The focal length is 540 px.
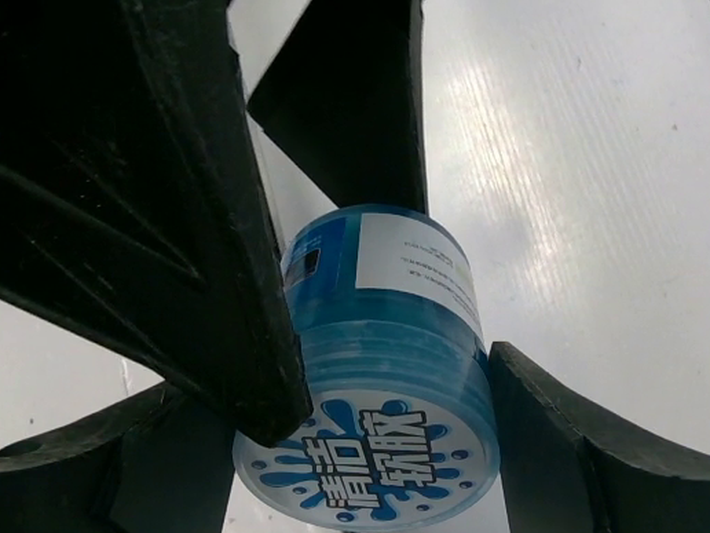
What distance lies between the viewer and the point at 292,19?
0.432 metres

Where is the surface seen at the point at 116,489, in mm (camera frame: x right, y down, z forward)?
(-33, 31, 76)

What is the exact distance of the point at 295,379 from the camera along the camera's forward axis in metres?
0.099

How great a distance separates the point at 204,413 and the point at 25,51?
6.9cm

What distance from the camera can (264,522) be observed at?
0.378 m

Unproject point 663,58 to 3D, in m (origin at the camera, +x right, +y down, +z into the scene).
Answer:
(0.205, -0.138, 0.346)

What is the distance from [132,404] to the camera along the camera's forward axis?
0.099 meters

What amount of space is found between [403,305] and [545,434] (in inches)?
1.82

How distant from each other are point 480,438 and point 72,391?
423mm

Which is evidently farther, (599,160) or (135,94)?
(599,160)

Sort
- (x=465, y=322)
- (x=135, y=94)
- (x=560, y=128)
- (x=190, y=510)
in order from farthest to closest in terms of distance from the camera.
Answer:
(x=560, y=128)
(x=465, y=322)
(x=190, y=510)
(x=135, y=94)

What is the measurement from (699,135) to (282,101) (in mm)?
294

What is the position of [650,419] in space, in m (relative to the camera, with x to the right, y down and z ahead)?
(0.183, 0.095, 0.319)

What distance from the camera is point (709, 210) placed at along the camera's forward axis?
326mm

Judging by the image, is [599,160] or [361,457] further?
[599,160]

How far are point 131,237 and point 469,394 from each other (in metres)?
0.074

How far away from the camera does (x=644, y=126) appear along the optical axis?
34.4 cm

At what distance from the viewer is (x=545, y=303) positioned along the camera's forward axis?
1.139 feet

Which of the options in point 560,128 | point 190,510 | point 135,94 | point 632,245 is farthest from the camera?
point 560,128

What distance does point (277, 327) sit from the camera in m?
0.093

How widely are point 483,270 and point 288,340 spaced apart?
0.932 ft

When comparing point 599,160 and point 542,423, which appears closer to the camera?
point 542,423

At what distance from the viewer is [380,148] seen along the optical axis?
165 millimetres
